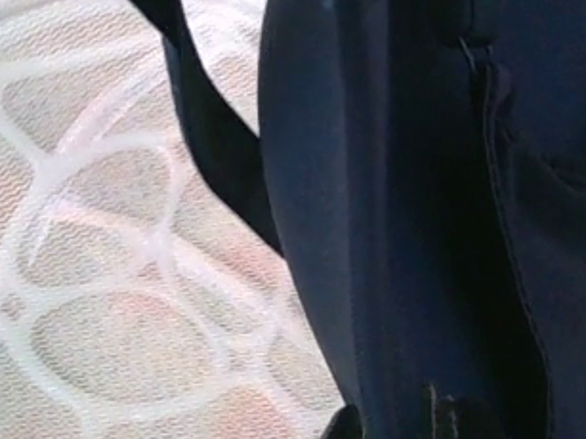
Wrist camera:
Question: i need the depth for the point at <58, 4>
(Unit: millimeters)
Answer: approx. 244 millimeters

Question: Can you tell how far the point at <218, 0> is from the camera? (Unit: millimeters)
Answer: approx. 215 millimeters

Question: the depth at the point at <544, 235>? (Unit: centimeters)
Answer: approx. 15.2 centimeters

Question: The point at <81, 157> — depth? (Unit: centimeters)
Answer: approx. 23.4 centimeters

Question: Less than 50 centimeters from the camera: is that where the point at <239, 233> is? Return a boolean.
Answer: true

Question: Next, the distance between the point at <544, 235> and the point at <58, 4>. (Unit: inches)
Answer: approx. 6.4 inches

